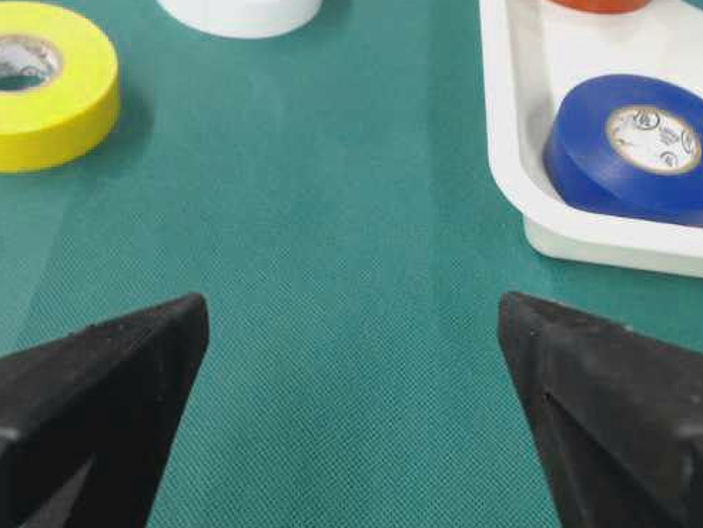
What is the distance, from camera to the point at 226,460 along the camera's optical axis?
260mm

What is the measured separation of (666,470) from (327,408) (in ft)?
0.61

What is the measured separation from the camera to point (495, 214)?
328 millimetres

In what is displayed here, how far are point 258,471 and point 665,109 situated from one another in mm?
195

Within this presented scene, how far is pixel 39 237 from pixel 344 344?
11.1 cm

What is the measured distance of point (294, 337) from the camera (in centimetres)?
29.0

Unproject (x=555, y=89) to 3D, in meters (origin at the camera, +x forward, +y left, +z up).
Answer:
(0.380, -0.083, 0.071)

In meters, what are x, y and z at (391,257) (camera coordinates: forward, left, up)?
(0.313, -0.013, 0.002)

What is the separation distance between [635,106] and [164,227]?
173 millimetres

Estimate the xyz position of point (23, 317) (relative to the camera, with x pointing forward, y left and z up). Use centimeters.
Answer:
(29.1, 10.3, -1.7)

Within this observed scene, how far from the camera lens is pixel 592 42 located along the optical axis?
15.95 inches

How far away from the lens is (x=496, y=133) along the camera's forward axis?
0.31 meters

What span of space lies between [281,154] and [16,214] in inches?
3.77

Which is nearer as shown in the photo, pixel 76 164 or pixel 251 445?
pixel 251 445

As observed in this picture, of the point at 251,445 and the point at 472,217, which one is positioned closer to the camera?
the point at 251,445

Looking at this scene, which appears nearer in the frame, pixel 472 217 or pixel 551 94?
pixel 472 217

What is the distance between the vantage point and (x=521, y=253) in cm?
31.6

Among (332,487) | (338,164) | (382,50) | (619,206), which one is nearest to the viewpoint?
(332,487)

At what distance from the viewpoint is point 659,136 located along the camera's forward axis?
1.073 ft

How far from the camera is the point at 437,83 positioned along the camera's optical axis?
0.38m

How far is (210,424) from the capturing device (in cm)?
26.8

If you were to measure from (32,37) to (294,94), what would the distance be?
100 mm

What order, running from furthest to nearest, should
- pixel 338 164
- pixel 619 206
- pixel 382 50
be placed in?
pixel 382 50 > pixel 338 164 > pixel 619 206
